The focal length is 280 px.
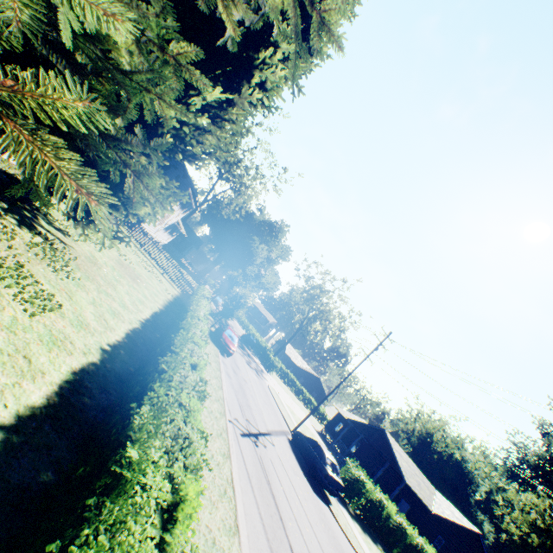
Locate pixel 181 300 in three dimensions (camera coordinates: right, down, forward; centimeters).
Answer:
(-847, 211, 2452)

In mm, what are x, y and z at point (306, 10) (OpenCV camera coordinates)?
(1233, -10991, 11438)

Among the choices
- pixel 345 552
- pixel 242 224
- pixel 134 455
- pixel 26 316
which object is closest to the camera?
pixel 134 455

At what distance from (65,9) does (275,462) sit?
1551 cm

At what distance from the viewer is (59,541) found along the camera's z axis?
1994 millimetres

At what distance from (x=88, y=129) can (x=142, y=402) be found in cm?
387

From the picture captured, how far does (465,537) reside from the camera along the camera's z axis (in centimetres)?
2755

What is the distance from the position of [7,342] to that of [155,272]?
770 inches

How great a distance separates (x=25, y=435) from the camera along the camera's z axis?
4.06 metres

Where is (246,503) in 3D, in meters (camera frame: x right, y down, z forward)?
(-0.87, 6.62, 8.07)

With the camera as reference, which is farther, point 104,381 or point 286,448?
point 286,448

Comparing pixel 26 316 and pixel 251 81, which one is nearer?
pixel 26 316

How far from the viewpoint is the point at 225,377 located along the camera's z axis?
1750cm

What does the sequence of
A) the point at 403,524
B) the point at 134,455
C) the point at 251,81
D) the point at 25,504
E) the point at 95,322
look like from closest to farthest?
the point at 134,455
the point at 25,504
the point at 95,322
the point at 251,81
the point at 403,524

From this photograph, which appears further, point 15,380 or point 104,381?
point 104,381

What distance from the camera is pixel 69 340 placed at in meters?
6.62

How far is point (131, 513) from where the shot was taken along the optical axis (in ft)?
7.28

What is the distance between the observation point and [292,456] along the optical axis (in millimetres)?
16828

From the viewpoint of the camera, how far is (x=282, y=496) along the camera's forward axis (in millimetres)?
10711

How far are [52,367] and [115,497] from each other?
4.18 meters

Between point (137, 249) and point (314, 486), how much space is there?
73.8 ft

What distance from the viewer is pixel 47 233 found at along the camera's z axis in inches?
397

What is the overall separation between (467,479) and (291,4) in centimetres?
7535
